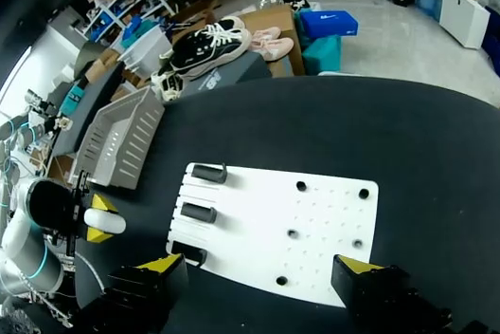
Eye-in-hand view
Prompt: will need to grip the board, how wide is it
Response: approximately 6.3 inches

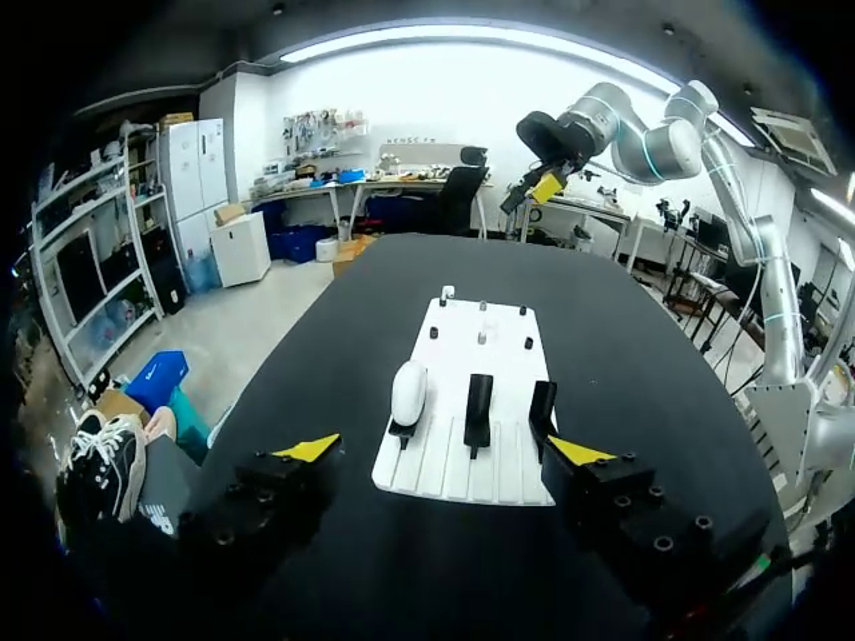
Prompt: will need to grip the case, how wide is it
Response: approximately 1.1 inches

